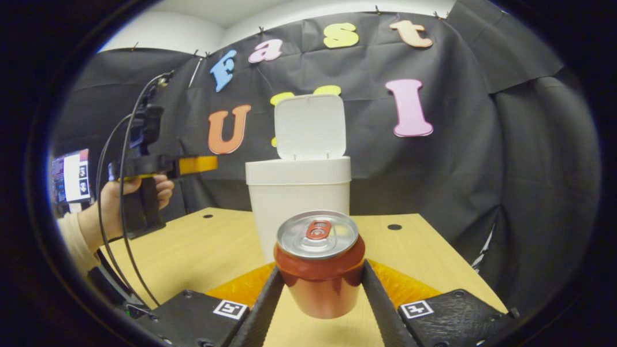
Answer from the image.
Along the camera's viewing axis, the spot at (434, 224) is 646 mm out.
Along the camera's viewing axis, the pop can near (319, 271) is 96 mm out.
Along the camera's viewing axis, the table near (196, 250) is 484 mm out.
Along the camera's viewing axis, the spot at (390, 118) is 669 mm out.
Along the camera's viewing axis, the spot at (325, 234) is 113 mm out.
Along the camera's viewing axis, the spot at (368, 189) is 741 mm out.
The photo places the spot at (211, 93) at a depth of 1018 mm.
